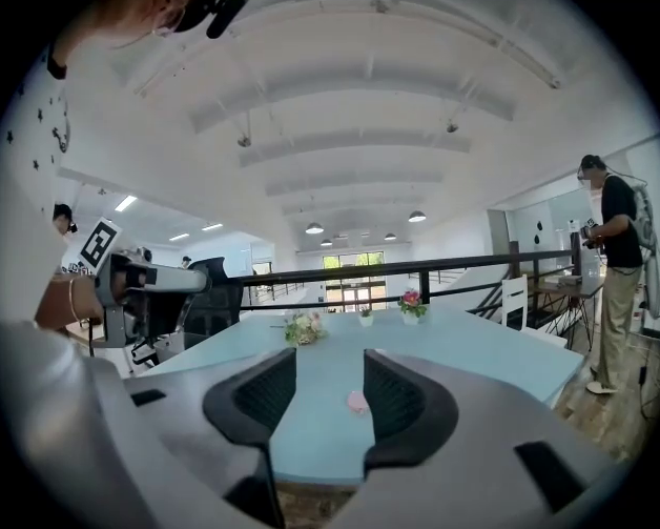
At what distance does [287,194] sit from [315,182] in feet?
3.076

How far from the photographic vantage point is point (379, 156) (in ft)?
11.117

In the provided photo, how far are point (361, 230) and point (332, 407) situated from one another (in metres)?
6.778

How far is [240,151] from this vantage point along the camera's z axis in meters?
2.740

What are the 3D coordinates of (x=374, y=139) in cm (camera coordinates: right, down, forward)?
(94.6, -269.2, 285.3)

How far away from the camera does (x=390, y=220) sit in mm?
6412

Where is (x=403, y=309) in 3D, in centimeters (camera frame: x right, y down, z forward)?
(28.9, 17.8, 58.1)

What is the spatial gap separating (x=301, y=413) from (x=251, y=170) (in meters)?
4.538

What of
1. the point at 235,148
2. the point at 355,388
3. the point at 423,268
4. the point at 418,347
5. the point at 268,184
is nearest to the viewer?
the point at 355,388

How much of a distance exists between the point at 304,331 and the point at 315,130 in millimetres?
3556

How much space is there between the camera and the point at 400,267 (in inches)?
37.69

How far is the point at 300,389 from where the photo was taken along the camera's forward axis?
0.932 feet

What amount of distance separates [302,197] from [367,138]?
2.655m

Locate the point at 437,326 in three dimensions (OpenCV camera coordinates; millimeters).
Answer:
(418, 239, 522)

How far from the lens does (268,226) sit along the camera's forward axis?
4.949m

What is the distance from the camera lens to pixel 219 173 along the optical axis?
8.837ft

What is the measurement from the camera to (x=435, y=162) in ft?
11.261

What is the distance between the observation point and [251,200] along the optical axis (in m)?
3.966

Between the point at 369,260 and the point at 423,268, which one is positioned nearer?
the point at 423,268

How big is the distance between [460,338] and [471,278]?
10.180 ft

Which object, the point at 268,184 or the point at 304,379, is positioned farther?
the point at 268,184

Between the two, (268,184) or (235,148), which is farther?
(268,184)

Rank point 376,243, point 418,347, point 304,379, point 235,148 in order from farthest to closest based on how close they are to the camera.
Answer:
1. point 376,243
2. point 235,148
3. point 418,347
4. point 304,379
